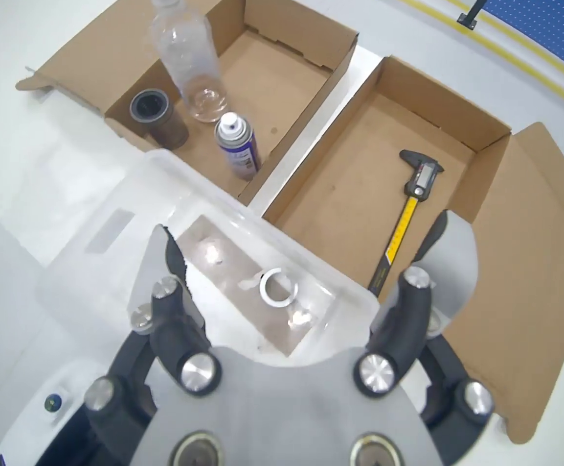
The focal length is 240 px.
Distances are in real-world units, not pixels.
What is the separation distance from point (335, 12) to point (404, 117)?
1.711 meters

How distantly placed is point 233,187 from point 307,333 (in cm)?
22.4

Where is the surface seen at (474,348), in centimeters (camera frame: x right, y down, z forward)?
(22.0, 13.3, 25.7)

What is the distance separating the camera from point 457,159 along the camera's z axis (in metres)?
0.350

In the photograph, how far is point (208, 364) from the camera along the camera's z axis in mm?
61

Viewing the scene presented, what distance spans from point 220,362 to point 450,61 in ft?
6.802

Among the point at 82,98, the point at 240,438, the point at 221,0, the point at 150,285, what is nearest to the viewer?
the point at 240,438

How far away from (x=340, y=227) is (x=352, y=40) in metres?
0.285

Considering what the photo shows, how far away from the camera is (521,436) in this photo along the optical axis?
269 millimetres

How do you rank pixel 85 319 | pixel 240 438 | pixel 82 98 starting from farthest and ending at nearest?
pixel 82 98
pixel 85 319
pixel 240 438

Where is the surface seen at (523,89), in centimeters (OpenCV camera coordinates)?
(162.8, -95.5, 131.9)

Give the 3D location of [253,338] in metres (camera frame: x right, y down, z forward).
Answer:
(-0.036, 0.134, 0.310)

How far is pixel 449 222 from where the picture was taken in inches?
3.44

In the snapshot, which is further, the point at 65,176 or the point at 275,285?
the point at 65,176

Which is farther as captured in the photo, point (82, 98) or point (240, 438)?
point (82, 98)

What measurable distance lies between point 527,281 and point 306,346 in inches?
12.16

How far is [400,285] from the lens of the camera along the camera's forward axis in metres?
0.079

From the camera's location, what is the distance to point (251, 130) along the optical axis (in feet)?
0.853

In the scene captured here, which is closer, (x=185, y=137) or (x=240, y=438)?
(x=240, y=438)

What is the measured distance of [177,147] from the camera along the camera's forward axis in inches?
13.89

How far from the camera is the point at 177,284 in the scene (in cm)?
8.6

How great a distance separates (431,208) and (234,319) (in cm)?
32.3

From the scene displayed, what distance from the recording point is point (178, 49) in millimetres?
235
